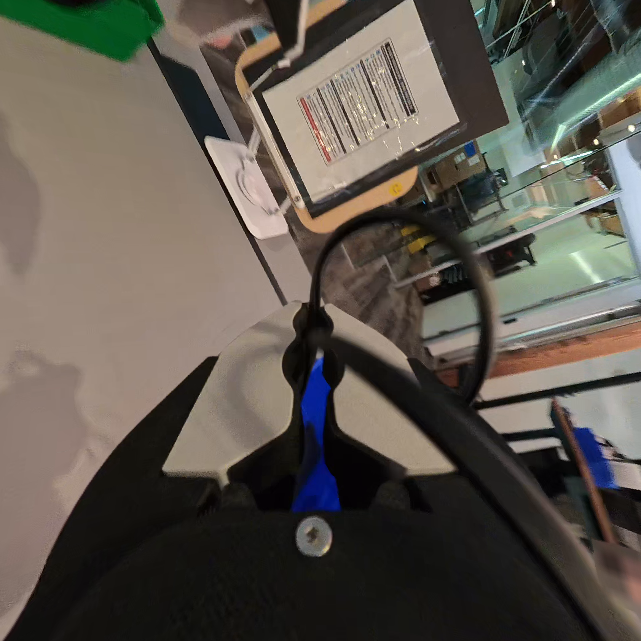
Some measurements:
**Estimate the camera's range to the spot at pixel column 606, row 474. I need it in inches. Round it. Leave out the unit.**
69

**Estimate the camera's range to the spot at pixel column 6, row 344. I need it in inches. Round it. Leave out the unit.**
11

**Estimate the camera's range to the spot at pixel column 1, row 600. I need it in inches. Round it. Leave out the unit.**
9

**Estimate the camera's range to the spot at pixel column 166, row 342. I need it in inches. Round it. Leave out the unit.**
16

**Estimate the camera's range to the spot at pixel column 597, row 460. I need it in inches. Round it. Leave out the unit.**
69

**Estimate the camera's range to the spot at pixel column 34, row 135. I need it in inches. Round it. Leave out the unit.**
14

